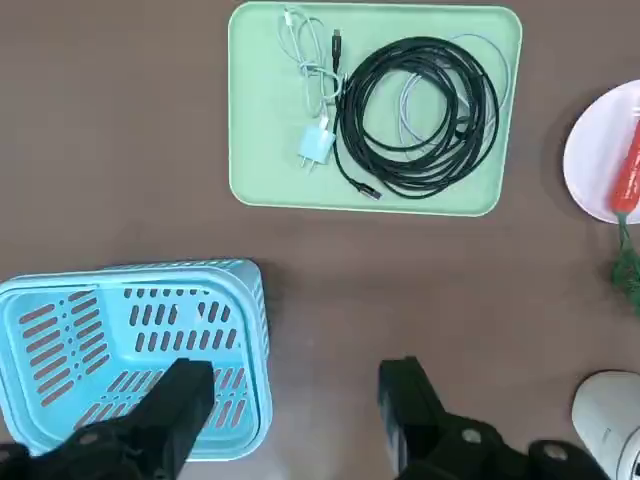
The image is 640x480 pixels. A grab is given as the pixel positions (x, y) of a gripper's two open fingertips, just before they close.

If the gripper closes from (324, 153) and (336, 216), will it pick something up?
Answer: No

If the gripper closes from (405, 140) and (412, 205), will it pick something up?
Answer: Yes

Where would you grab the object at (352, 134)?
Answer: [[419, 136], [447, 194]]

